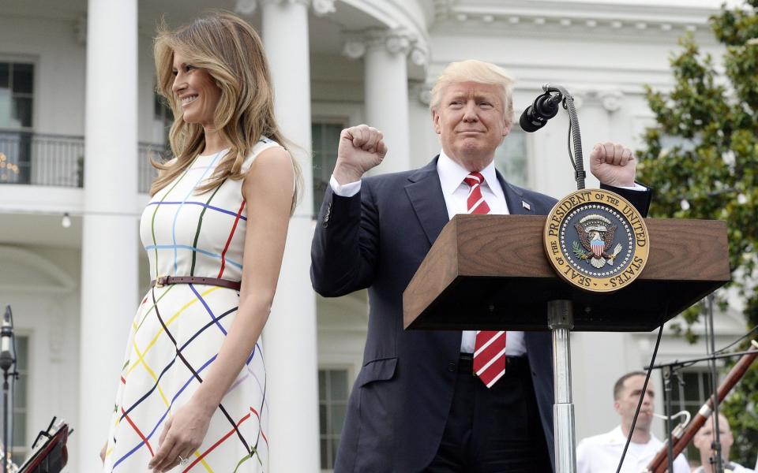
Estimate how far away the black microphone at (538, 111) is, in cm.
332.0
